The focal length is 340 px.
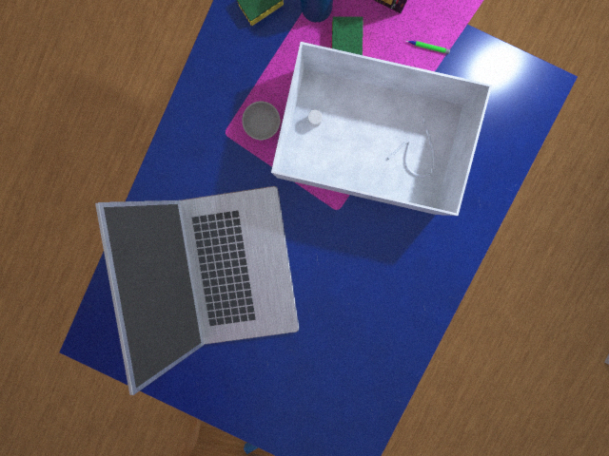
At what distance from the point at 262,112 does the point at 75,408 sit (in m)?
1.93

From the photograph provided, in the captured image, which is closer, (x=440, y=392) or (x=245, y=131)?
(x=245, y=131)

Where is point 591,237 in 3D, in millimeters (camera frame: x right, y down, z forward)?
(1408, 44, 1657)

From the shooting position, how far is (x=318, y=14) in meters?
0.74

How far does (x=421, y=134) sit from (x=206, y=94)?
50.5 centimetres

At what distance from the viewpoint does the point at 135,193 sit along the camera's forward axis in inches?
31.72

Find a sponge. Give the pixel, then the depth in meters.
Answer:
(347, 33), 0.744 meters

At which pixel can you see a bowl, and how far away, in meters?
(261, 120), 0.783 meters

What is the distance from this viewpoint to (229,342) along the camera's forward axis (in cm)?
82.0

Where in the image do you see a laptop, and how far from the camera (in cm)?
(195, 275), 80.1 cm

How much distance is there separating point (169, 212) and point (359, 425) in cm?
67.8

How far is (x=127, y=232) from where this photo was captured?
2.101ft

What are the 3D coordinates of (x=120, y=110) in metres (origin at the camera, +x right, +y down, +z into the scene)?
(-0.920, -0.587, 1.688)

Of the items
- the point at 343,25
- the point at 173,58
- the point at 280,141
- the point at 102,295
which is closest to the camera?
the point at 280,141

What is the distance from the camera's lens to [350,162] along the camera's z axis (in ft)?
2.57

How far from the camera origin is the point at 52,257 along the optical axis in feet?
5.71

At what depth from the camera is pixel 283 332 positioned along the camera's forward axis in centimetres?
80.2

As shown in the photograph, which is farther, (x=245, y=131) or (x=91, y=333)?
(x=91, y=333)

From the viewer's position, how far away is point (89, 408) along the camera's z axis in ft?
5.84

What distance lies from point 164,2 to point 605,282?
8.440ft
